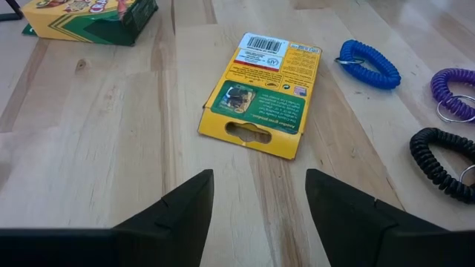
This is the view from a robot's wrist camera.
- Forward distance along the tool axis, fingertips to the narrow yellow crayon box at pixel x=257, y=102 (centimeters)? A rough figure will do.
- Approx. 7 centimeters
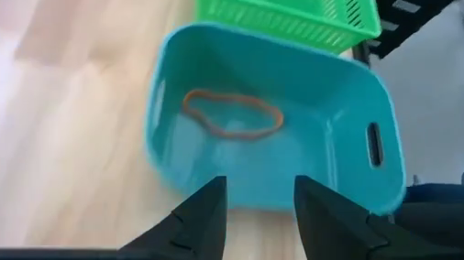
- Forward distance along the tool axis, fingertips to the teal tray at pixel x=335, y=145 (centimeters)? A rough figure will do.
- Approx. 12 centimeters
